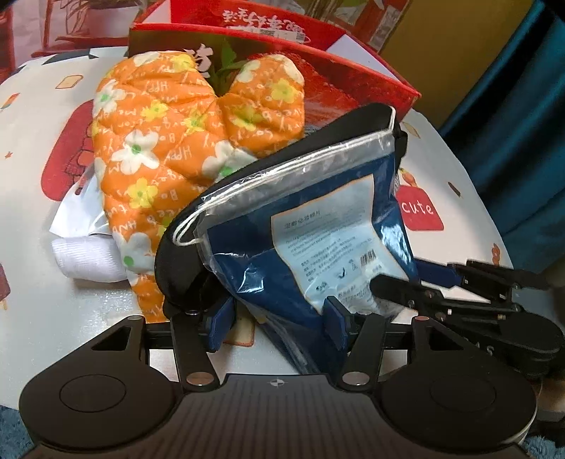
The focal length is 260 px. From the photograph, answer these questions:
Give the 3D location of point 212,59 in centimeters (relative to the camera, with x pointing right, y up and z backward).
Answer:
(-5.2, 14.0, -16.9)

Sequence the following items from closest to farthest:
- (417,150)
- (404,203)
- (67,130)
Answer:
(67,130) → (404,203) → (417,150)

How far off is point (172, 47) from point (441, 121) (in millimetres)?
755

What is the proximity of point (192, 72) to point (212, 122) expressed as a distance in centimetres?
4.6

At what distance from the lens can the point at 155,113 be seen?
13.6cm

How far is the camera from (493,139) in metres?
0.41

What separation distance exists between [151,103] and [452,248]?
1.212 ft

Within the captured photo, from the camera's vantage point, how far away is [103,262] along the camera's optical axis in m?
0.13

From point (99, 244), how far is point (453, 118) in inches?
32.45

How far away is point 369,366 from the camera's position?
0.209 ft

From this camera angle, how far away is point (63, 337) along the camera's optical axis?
120mm

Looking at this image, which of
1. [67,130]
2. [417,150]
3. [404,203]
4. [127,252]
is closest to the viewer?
[127,252]

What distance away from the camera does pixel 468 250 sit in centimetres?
31.5

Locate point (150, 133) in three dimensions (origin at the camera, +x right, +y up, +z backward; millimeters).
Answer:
(-75, 61, -133)

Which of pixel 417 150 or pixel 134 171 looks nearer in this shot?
pixel 134 171

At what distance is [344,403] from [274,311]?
0.08 metres

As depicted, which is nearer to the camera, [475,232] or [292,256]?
[292,256]

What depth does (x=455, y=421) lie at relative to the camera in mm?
37

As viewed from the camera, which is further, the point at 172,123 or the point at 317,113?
the point at 317,113

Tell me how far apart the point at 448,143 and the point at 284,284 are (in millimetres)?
770

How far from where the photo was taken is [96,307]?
0.14m

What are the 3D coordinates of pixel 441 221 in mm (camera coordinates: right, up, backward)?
(232, 22, -324)

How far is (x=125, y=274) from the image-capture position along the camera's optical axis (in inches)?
5.66
